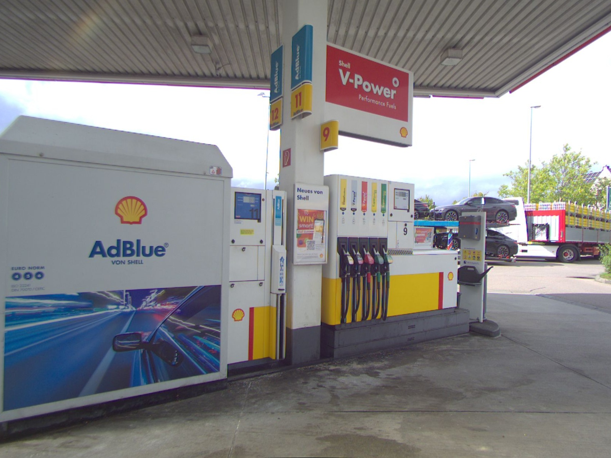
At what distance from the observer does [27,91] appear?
279 cm

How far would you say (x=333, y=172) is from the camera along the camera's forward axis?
14.5ft

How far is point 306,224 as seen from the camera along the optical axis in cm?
425

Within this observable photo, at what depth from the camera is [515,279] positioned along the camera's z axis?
13.1m

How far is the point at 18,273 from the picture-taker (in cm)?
278

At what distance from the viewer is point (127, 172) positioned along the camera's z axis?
3.15 metres

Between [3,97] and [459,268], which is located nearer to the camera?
[3,97]

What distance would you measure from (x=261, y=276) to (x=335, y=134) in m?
1.76

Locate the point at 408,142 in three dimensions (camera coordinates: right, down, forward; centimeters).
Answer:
(145, -117, 526)

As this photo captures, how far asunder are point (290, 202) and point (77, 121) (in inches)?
80.9

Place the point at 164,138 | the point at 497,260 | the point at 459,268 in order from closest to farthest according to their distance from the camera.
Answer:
the point at 164,138
the point at 459,268
the point at 497,260

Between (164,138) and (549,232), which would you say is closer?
(164,138)

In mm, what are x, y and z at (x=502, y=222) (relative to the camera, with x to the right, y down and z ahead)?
(10779, -359, 20348)

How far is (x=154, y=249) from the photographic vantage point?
10.8 ft

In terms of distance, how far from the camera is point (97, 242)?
3.05 meters

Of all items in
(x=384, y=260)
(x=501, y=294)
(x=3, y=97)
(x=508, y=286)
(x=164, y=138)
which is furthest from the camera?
(x=508, y=286)

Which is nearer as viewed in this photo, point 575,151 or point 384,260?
point 384,260

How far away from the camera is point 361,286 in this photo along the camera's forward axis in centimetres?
466

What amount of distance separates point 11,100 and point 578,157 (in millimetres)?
69827

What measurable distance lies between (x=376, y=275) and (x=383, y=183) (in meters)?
1.15

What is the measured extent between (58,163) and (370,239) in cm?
335

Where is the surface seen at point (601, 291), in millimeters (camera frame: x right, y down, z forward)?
(8554, 1726, 10693)

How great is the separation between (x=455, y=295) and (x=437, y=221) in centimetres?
1486
